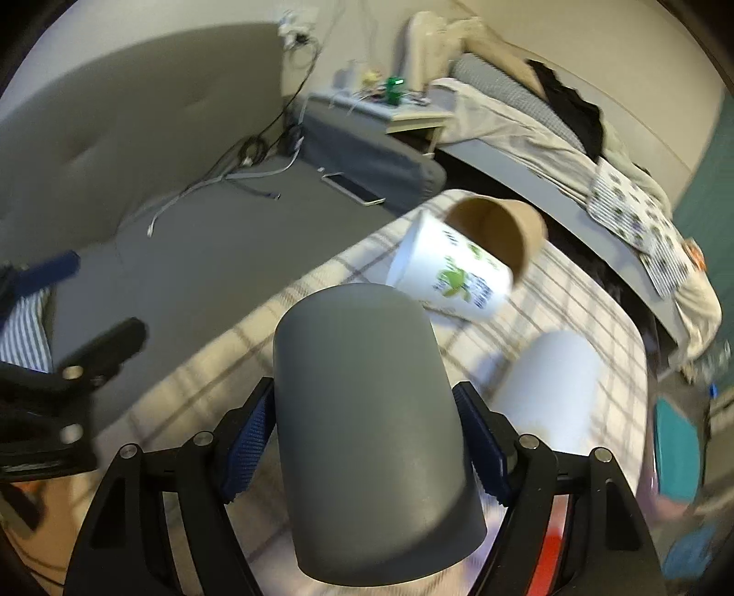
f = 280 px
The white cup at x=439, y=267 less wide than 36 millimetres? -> No
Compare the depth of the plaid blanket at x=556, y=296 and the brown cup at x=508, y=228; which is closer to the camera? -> The brown cup is the nearer one.
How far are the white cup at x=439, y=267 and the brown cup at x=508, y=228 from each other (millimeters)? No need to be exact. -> The distance is about 87 millimetres.
